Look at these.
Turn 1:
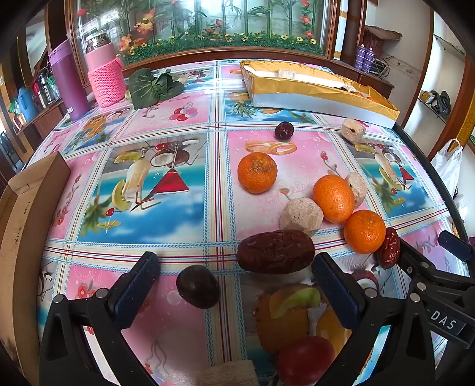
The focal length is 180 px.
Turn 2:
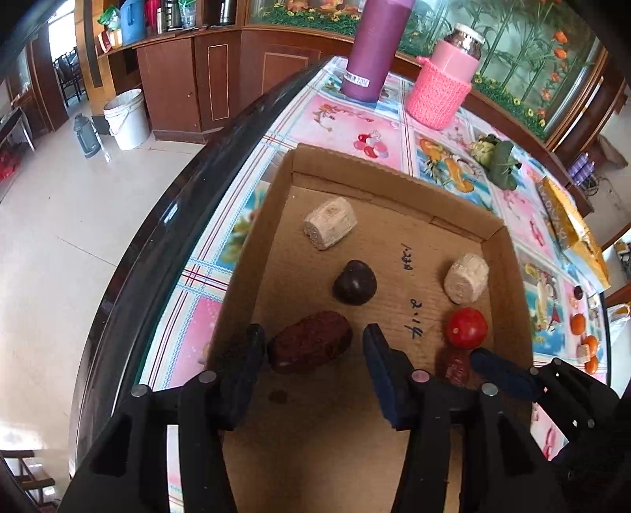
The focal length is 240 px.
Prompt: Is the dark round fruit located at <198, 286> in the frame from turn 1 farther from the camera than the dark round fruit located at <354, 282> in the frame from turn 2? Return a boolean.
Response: false

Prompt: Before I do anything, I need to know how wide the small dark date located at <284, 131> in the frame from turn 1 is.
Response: 2.0 cm

